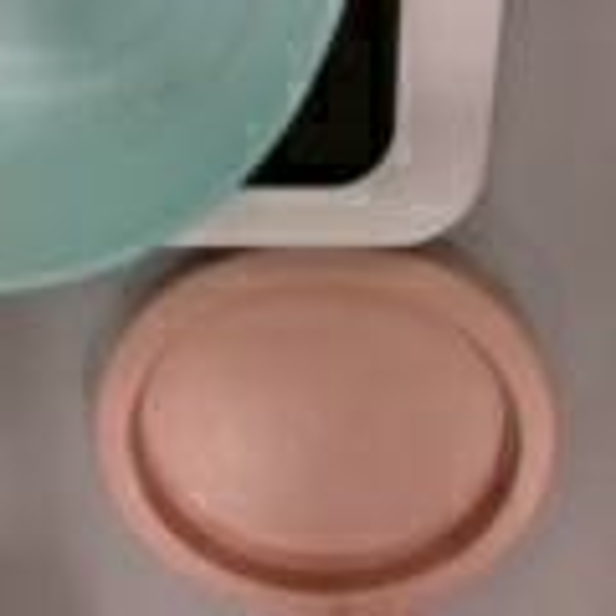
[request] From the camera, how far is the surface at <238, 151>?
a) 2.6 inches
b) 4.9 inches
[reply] b
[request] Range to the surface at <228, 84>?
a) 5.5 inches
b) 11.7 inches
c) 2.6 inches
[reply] a
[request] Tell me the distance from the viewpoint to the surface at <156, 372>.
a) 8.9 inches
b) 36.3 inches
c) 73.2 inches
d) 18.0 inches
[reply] a
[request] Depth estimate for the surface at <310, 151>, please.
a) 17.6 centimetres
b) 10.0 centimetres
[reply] a
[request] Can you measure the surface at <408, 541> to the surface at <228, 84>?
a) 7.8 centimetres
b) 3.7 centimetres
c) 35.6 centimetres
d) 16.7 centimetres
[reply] d
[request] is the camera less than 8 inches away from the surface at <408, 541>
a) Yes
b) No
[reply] b
